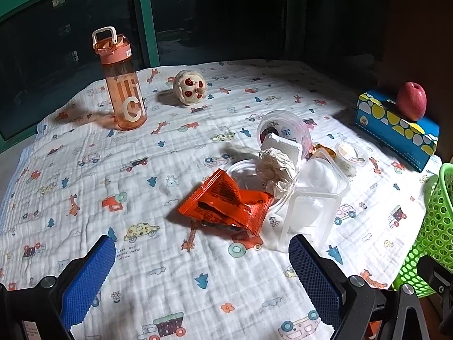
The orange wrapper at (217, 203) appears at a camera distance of 26.4 cm.
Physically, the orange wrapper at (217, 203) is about 9.7 cm in length.
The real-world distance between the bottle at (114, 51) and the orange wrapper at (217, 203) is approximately 33.6 cm.
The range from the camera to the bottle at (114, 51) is 33.6 cm.
